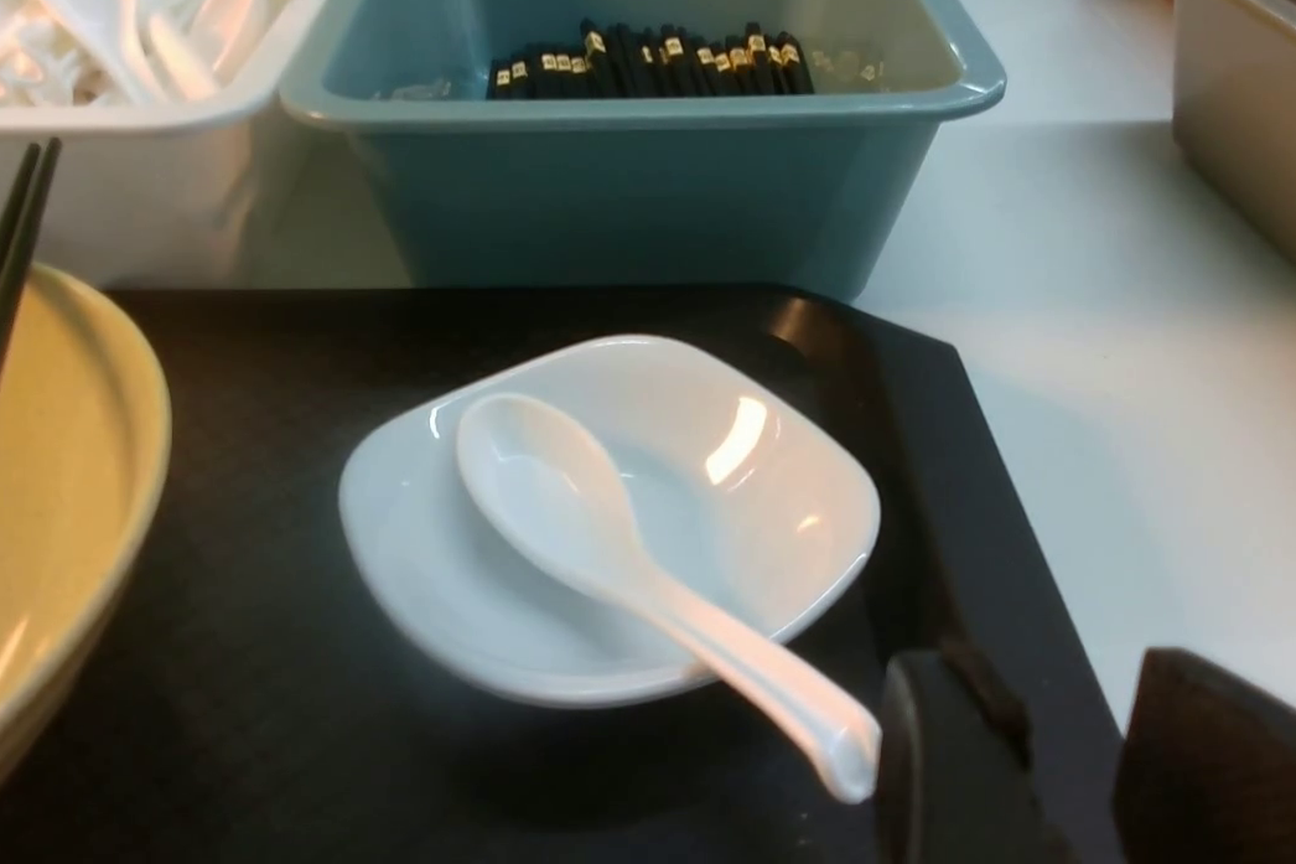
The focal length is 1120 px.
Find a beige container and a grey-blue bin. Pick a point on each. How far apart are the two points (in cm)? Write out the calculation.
Beige container: pixel (1287, 35), depth ≈ 38.7 cm
Grey-blue bin: pixel (638, 190), depth ≈ 36.2 cm
Gap across the image ≈ 23.1 cm
Depth gap = 38.7 − 36.2 = 2.5 cm
Straight-line distance = √(gap across the image² + depth gap²) = √(23.1² + 2.5²) = 23.2 cm
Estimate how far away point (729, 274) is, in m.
0.399
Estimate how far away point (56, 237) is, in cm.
38.2
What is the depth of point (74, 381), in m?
0.272
